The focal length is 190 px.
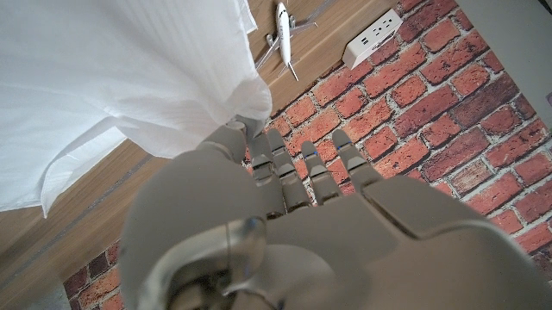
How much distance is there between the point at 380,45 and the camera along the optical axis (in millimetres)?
535

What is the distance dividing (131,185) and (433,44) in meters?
0.868

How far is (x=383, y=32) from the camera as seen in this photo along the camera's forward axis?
1.634 ft

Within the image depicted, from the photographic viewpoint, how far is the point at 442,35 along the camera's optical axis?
549 mm

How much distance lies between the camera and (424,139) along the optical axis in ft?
1.802

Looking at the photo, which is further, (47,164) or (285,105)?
(285,105)

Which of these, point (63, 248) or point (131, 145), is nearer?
point (131, 145)

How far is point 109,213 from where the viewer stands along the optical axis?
477 millimetres

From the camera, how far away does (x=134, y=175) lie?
39.6 cm

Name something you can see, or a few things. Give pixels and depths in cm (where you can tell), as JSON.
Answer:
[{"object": "handkerchief", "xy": [112, 77]}, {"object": "white power strip", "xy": [372, 36], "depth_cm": 49.9}, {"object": "brick wall", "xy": [448, 102], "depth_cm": 54.1}, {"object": "toy plane", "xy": [283, 31], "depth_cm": 28.0}]

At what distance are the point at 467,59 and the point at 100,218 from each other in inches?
41.15

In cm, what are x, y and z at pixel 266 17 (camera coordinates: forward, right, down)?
(26.8, -0.8, -18.3)

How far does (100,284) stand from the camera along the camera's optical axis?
68.6 cm

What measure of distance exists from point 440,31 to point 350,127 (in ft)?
1.157

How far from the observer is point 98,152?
27.7 centimetres

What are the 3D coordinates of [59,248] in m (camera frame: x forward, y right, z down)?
(0.465, -0.514, 0.198)

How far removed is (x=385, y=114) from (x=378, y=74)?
0.115 m

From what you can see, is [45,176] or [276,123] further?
[276,123]
